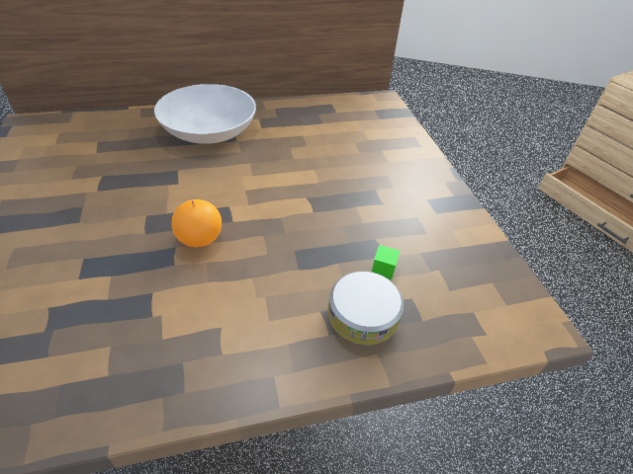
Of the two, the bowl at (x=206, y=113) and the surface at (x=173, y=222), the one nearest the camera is the surface at (x=173, y=222).
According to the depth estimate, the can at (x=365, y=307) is 48.4 cm from the camera.
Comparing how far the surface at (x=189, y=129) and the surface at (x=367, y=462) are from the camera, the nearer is the surface at (x=189, y=129).
